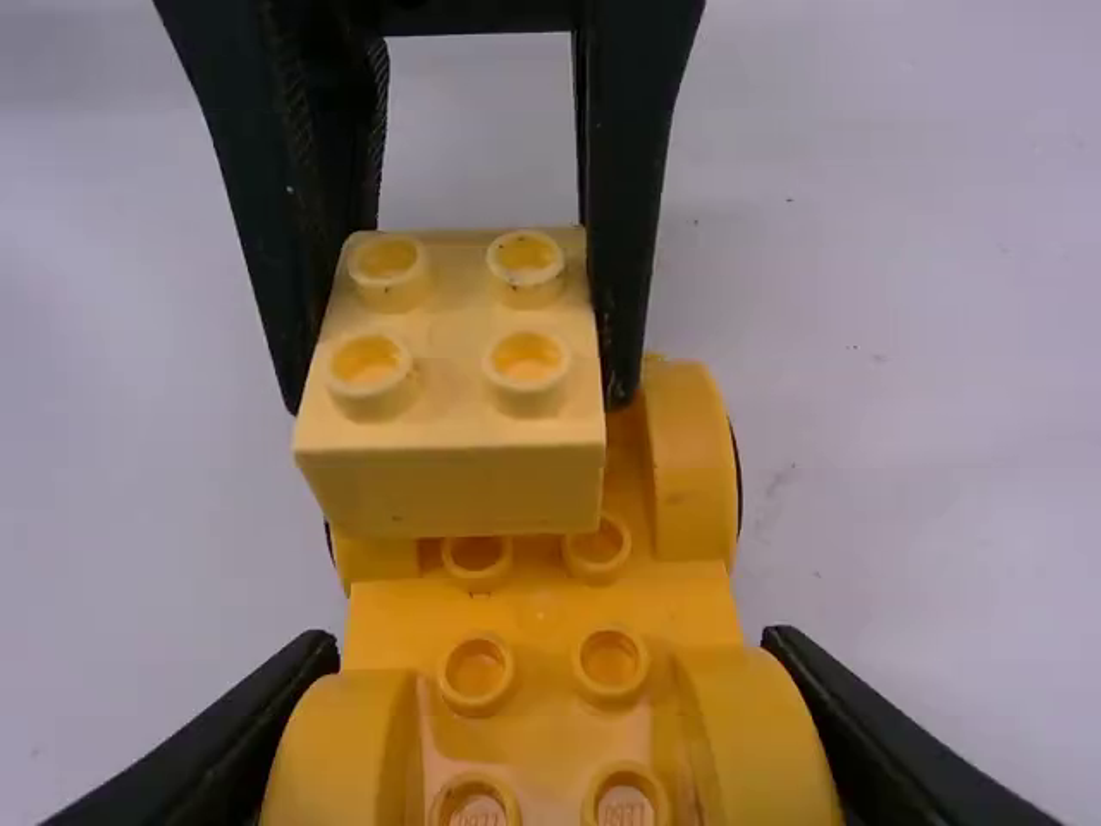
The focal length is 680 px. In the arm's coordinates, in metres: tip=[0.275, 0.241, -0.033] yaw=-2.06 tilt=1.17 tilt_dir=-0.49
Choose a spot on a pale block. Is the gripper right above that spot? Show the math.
Pale block: pixel (451, 403)
Spot straight below the gripper: (557, 668)
Error right in the image ~ -0.011 m
Error up in the image ~ 0.014 m
Image right, in the arm's axes = (cos(yaw), sin(yaw)) = (cos(-2.06), sin(-2.06)) = (-0.470, -0.883)
Image up, in the arm's axes = (-sin(yaw), cos(yaw)) = (0.883, -0.470)
Move = error right * image right + error up * image up = -0.011 * (-0.470, -0.883) + 0.014 * (0.883, -0.470) = (0.018, 0.003) m
Target = tip + move = (0.275, 0.241) + (0.018, 0.003) = (0.293, 0.244) m
Distance to move = sqrt(0.018**2 + 0.003**2) = 0.018 m
Lined up (within 0.02 m)? 0.018 < 0.02, so yes
